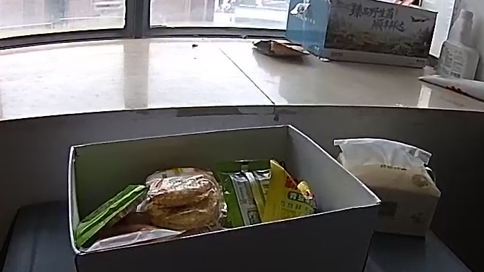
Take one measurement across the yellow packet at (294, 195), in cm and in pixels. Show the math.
Real span ≈ 5.1 cm
Endpoints: (267, 191), (313, 199)
Span in pixels = √((313 - 267)² + (199 - 191)²) = 47 px
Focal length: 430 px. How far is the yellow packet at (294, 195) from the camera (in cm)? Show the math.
Depth = focal length · real span / span in pixels = 430 · 5.1 / 47 = 46.7 cm
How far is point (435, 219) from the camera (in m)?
0.857
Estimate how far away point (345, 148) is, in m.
0.575
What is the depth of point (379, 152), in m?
0.565
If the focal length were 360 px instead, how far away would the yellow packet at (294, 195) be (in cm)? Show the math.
Depth = focal length · real span / span in pixels = 360 · 5.1 / 47 = 39.1 cm
